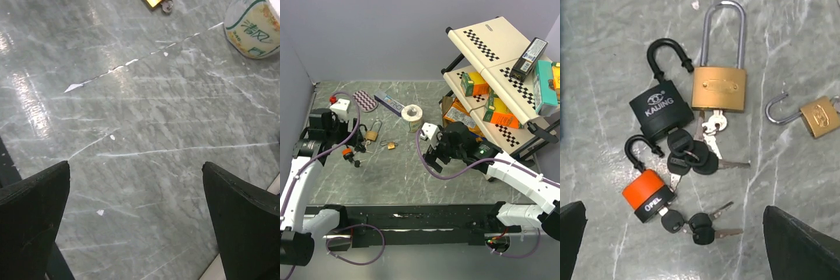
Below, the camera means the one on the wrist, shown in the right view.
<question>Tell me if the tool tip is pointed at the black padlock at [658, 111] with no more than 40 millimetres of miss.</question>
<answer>No</answer>
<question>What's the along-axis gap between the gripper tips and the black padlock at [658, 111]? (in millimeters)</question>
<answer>Still 181 millimetres.</answer>
